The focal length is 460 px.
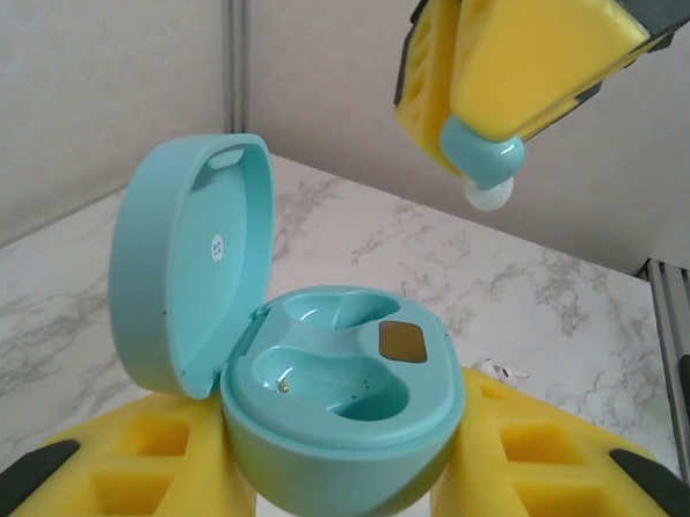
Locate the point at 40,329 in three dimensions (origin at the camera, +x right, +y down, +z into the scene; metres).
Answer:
(-0.285, 0.067, 0.417)

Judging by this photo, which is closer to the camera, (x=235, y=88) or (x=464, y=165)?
(x=464, y=165)

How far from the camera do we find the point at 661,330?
0.55 metres

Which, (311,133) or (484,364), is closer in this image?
(484,364)

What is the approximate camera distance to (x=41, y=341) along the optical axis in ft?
1.33

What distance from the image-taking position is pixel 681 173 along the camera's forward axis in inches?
24.12

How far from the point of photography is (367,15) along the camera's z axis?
68.2 cm

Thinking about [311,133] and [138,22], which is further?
[311,133]

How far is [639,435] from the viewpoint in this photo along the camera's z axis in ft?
1.36

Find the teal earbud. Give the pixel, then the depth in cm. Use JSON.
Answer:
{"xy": [480, 152], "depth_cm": 10.7}

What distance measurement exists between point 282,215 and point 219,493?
58.6 centimetres

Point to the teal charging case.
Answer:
(329, 409)

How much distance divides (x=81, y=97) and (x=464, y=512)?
65.3 centimetres

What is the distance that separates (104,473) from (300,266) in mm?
496

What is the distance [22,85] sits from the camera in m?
0.49

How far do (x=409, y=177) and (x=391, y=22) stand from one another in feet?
0.80

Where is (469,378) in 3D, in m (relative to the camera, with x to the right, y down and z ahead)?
(0.022, 0.021, 0.080)

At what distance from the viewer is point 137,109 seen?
652mm

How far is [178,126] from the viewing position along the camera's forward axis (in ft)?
2.45
